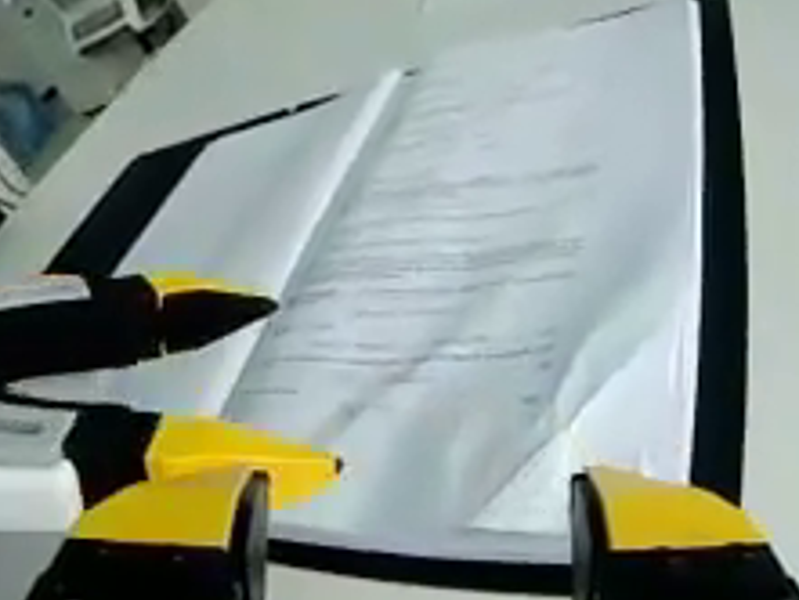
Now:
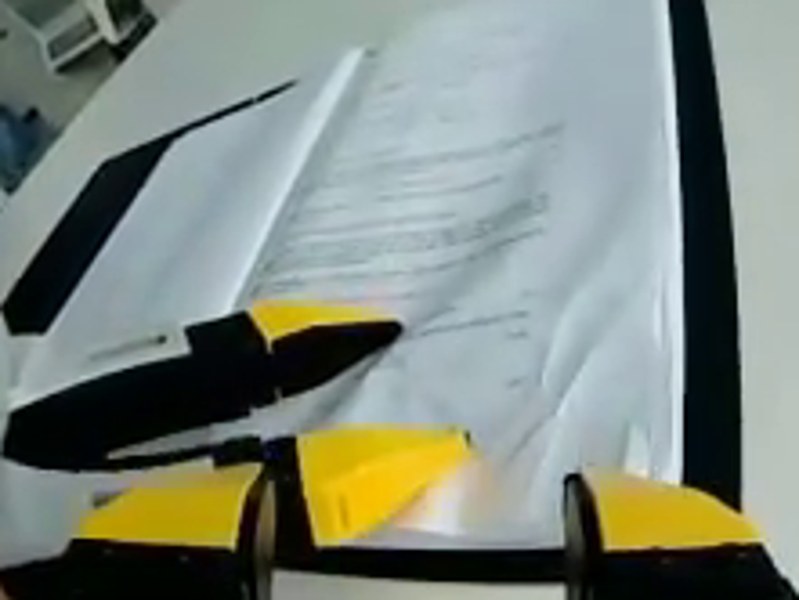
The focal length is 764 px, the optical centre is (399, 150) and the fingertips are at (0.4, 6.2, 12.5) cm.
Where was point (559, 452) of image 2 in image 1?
[570, 467]
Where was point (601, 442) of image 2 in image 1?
[612, 457]
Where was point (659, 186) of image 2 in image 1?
[683, 225]
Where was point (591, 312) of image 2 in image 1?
[611, 344]
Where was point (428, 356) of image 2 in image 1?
[451, 376]
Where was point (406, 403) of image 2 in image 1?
[426, 414]
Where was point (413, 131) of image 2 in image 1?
[448, 157]
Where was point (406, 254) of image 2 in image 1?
[436, 273]
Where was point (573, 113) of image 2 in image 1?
[604, 153]
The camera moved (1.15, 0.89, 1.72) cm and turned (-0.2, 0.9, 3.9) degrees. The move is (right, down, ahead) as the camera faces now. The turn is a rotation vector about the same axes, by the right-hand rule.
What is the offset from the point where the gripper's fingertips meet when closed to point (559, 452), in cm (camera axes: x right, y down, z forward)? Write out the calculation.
Same point in image 1: (570, 467)
Lens distortion: too large to triangulate
Estimated depth: about 17.8 cm
Right of the camera: about 4.0 cm
Down from the camera: about 7.6 cm
Offset = (right, down, depth) - fingertips = (4.0, 7.6, 17.8) - (0.4, 6.2, 12.5) = (3.6, 1.4, 5.3) cm
Between the fingers? no
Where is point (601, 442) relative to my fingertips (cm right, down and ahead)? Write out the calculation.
Same point in image 1: (612, 457)
Lens distortion: too large to triangulate
Estimated depth: about 17.5 cm
Right of the camera: about 5.0 cm
Down from the camera: about 7.2 cm
Offset = (right, down, depth) - fingertips = (5.0, 7.2, 17.5) - (0.4, 6.2, 12.5) = (4.6, 1.0, 5.0) cm
Between the fingers? no
